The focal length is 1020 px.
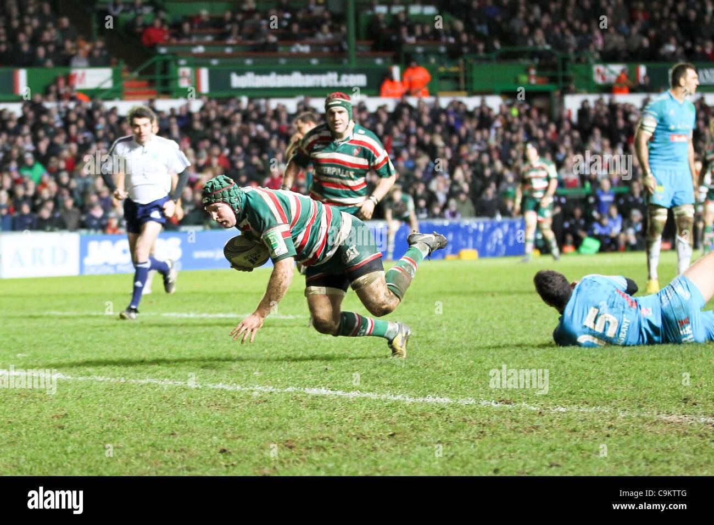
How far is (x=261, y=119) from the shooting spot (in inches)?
1033

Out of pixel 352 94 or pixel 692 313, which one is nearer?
pixel 692 313

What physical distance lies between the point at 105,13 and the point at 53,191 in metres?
11.3

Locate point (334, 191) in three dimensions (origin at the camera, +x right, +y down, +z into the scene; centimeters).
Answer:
(-21, -67, 959)

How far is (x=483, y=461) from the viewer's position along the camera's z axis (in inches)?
184

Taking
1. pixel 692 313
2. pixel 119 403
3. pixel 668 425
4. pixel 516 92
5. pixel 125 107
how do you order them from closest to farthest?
pixel 668 425, pixel 119 403, pixel 692 313, pixel 125 107, pixel 516 92

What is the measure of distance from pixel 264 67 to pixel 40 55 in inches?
241

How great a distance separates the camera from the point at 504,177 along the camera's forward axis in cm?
2673

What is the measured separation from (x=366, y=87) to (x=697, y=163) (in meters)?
9.86

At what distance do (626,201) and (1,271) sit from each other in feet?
51.8

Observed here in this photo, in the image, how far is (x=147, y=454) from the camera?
4.93 meters

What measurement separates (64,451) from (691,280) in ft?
15.1

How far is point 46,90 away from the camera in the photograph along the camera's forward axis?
2675cm

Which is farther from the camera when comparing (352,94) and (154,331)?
(352,94)

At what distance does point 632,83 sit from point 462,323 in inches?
991

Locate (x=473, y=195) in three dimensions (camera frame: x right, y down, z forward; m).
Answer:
(3.03, -1.75, 26.47)

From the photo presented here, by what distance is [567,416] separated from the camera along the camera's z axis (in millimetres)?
5590

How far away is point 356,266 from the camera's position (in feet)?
23.6

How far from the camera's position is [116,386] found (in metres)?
6.84

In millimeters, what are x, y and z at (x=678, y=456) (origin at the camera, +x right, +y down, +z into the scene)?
(1475, 888, 4672)

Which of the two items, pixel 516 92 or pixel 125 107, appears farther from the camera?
pixel 516 92

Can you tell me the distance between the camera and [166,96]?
28.7 metres
